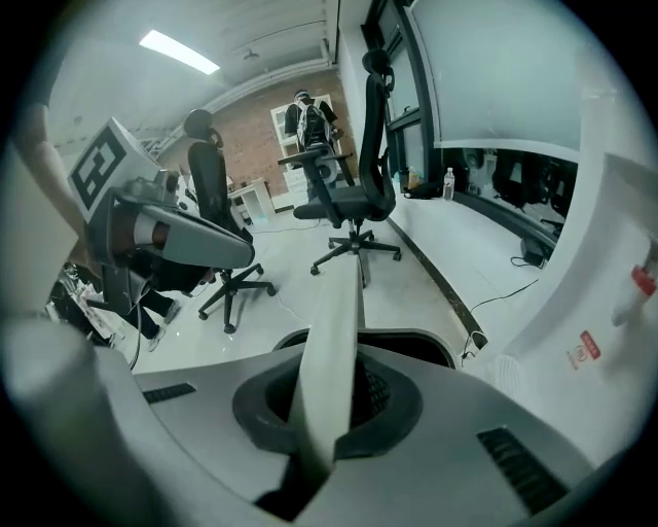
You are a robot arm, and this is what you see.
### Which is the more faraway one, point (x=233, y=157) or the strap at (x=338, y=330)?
That would be point (x=233, y=157).

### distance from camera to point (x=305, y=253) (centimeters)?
146.9 cm, roughly.

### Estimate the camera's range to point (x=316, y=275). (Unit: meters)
Somewhere near 1.170 m.

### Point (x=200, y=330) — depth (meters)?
Roughly 0.912 m.

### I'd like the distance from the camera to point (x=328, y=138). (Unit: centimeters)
Its depth is about 141.6 cm.

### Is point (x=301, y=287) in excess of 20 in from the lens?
yes

